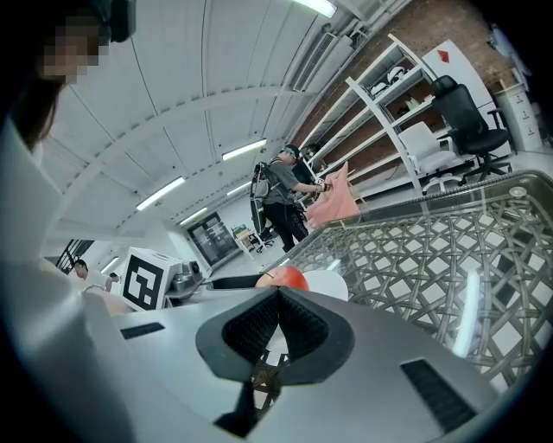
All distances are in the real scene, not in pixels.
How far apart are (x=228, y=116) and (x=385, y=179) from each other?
11.432 feet

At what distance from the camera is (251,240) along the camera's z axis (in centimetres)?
478.4

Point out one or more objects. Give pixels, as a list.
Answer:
- plate (333, 284)
- apple (291, 277)

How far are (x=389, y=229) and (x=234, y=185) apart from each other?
5.443 meters

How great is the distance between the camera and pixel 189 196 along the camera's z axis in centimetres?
392.0

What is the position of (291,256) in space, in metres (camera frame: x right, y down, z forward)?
(0.043, 0.118, 0.424)

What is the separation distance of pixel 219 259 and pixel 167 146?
4302 mm

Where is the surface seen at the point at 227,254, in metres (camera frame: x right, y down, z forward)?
(-2.073, 1.373, 5.008)

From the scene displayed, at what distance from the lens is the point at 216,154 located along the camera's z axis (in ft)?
9.782

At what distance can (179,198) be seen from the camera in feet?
11.649

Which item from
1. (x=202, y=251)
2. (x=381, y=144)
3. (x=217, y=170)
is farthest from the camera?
(x=202, y=251)

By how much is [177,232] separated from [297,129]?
5.628 m

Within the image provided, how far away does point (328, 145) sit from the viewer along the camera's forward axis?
8.160 ft

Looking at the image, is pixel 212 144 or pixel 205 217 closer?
pixel 212 144

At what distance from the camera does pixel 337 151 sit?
2.934 meters

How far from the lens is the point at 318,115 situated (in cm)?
273.1

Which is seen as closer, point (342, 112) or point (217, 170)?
point (342, 112)

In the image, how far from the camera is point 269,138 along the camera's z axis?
369.3 centimetres
